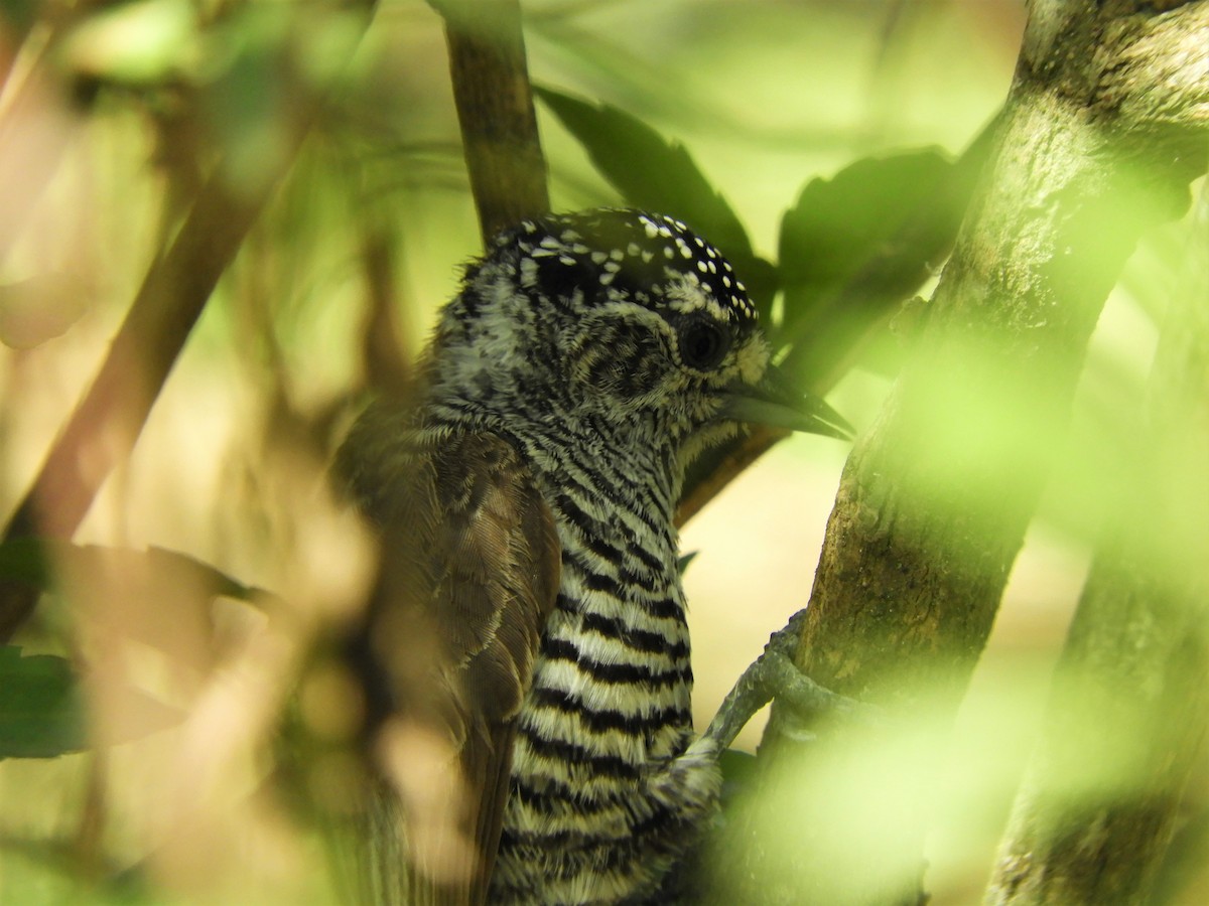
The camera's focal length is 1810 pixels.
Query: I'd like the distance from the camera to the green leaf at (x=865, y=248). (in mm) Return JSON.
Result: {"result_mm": 187}
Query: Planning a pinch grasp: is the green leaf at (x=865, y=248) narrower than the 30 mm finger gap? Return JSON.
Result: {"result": true}
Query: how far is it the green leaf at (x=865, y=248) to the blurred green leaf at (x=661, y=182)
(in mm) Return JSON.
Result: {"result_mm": 22}
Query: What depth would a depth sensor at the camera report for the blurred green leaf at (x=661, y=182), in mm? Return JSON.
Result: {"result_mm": 186}
